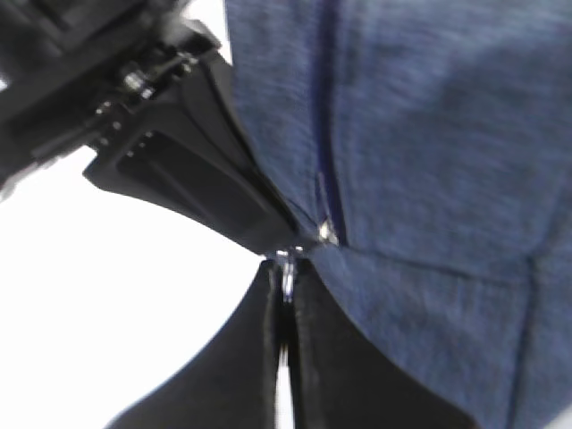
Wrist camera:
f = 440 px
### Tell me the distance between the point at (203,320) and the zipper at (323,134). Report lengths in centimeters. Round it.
Roughly 19 cm.

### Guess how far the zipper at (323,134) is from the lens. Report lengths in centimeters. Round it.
Roughly 12 cm.

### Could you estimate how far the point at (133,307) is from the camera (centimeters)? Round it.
That's 30 cm.

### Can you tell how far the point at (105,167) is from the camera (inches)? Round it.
It's about 6 in away.

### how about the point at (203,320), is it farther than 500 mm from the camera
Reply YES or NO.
NO

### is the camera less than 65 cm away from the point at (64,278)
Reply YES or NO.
YES

